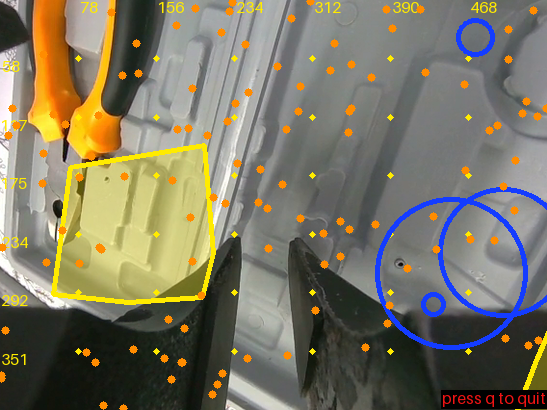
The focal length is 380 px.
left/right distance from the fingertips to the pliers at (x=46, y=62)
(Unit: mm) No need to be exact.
left by 103mm

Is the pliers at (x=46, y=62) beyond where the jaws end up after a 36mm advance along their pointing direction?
yes

